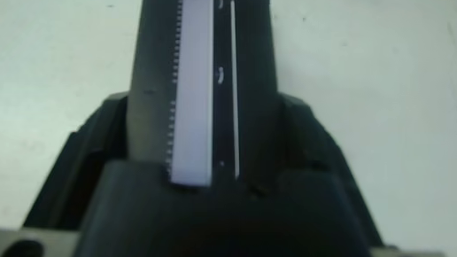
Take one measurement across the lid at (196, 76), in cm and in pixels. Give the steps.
Physical span ≈ 5.5 cm
Edges: (133, 72), (275, 83)
Apparent span = sqrt((275 - 133)^2 + (83 - 72)^2) = 142 px
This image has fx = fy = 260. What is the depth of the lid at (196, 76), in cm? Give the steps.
Depth = focal length * physical span / apparent span = 260 * 5.5 / 142 = 10.1 cm
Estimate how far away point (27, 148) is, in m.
0.123
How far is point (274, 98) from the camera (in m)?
0.100
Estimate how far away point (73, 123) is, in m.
0.130
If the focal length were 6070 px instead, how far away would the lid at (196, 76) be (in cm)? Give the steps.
Depth = focal length * physical span / apparent span = 6070 * 5.5 / 142 = 235.1 cm
